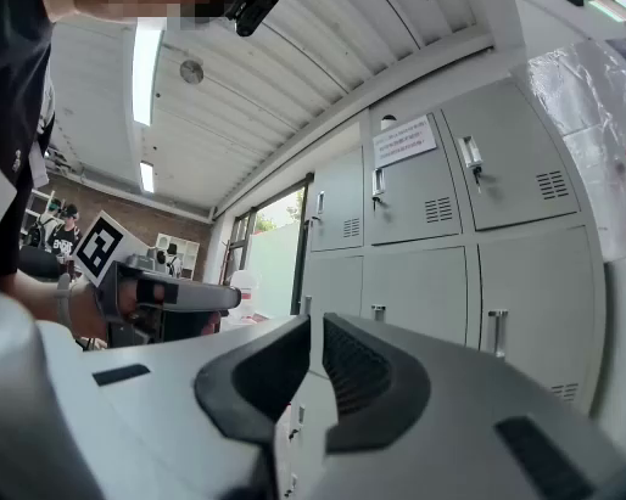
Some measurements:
(1) The surface at (x=439, y=316) is how far from the camera in cm?
Solution: 38 cm
(2) How far do you reckon the surface at (x=173, y=135) is from the surface at (x=379, y=63) in cm?
Solution: 265 cm
(3) Let me know how far beyond the surface at (x=379, y=63) the surface at (x=206, y=246) sits along the viewing direction. Report lengths in cm.
Solution: 339 cm
(4) Report the depth value at the surface at (x=260, y=212). Report lengths in cm.
Solution: 349 cm
